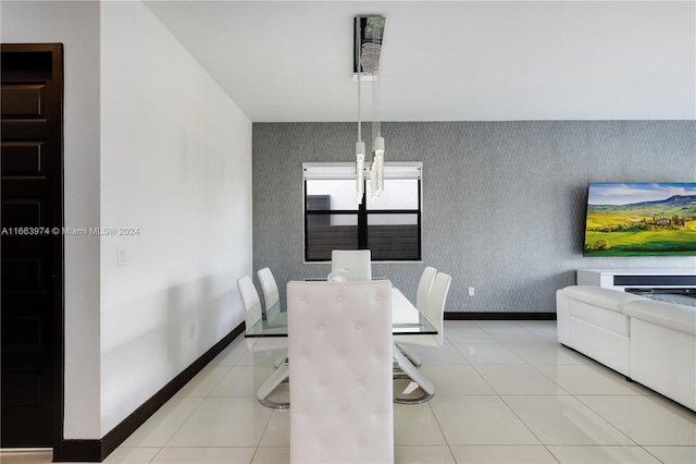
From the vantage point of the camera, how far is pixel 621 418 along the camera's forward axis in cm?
242

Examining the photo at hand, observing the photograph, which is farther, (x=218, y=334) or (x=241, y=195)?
(x=241, y=195)

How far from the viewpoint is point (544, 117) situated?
4973 millimetres

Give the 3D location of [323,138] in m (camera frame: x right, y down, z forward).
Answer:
(-0.35, -1.33, 5.16)

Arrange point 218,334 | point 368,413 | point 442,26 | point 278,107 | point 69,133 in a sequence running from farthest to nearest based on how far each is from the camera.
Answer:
point 278,107, point 218,334, point 442,26, point 69,133, point 368,413

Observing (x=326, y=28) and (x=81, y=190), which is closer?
(x=81, y=190)

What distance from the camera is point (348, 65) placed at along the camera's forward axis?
3365 mm

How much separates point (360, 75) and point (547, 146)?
125 inches

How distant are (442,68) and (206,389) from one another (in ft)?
11.6

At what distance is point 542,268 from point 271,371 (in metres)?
3.96

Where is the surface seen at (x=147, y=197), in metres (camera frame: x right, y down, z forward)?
(-1.37, -0.23, 2.46)

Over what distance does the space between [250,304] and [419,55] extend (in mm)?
2517

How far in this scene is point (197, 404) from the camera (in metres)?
2.66

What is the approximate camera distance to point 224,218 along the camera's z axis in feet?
13.2

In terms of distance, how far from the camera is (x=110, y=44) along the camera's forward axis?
2104 millimetres

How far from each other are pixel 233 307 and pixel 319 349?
288 cm

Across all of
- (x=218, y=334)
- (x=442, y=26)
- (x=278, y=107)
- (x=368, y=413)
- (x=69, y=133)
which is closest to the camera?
(x=368, y=413)

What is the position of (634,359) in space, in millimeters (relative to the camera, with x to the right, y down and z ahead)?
(2314, 1032, 2914)

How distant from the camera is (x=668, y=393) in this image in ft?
8.59

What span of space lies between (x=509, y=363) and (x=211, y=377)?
276cm

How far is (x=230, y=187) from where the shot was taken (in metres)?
4.21

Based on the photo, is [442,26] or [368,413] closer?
[368,413]

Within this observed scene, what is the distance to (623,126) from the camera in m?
5.13
